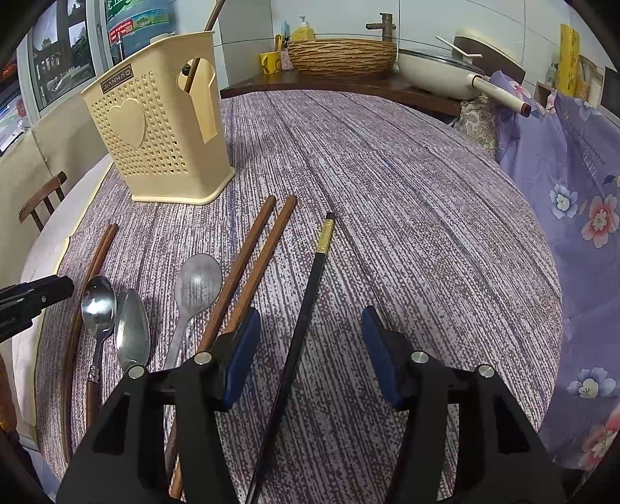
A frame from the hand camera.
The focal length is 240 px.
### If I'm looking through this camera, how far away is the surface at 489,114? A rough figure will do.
0.44m

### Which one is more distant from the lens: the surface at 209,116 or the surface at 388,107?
The surface at 388,107

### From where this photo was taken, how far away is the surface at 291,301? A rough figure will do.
0.14m

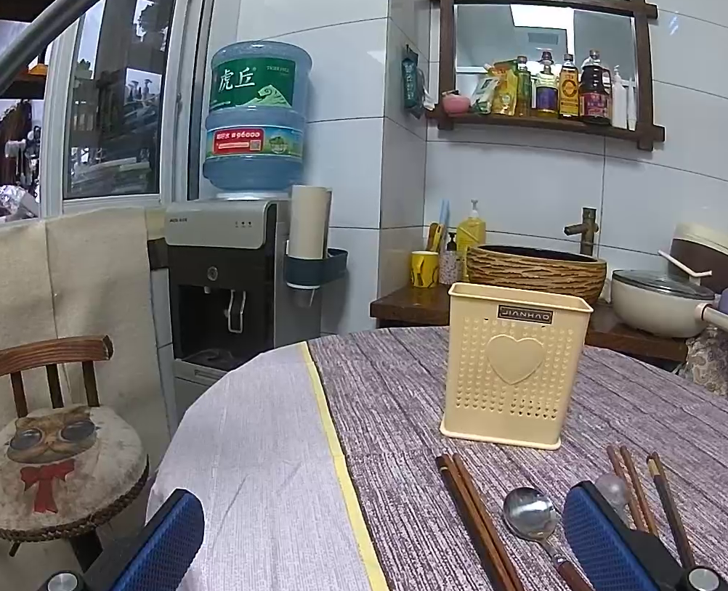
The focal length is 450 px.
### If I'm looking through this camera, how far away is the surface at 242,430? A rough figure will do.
0.45m

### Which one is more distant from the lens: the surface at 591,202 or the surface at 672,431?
The surface at 591,202

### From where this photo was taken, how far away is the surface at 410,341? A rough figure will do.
0.78m

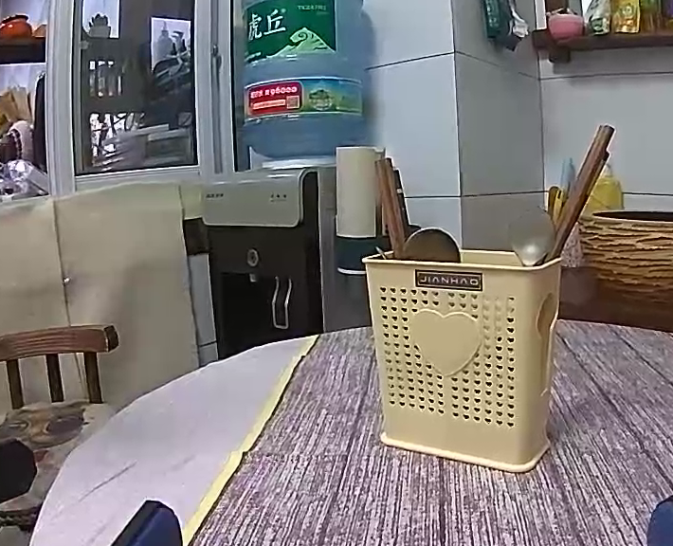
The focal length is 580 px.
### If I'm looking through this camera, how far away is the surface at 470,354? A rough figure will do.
0.41m

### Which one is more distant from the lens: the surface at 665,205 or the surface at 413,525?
The surface at 665,205

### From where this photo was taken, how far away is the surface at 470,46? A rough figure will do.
1.15m

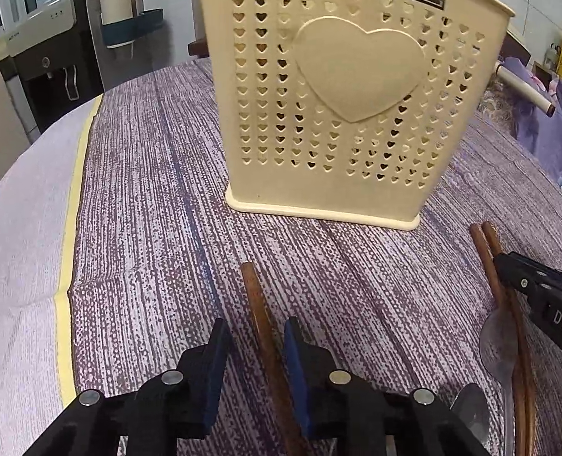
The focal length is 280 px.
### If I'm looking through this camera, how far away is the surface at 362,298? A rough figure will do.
0.14m

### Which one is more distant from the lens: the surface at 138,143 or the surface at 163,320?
The surface at 138,143

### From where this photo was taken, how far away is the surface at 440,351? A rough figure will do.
0.12m

